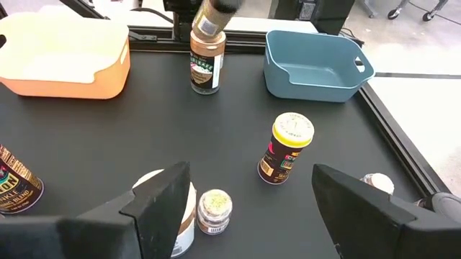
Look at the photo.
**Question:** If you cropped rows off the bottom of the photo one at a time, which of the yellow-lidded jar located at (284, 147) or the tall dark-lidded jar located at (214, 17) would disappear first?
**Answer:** the yellow-lidded jar

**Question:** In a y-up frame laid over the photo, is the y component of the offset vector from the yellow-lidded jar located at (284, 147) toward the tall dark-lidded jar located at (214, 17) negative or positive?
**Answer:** positive

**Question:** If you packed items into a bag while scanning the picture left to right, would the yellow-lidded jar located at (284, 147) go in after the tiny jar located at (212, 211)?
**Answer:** yes

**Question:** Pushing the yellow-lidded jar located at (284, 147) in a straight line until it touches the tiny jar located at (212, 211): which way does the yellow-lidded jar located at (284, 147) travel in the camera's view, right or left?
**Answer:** left

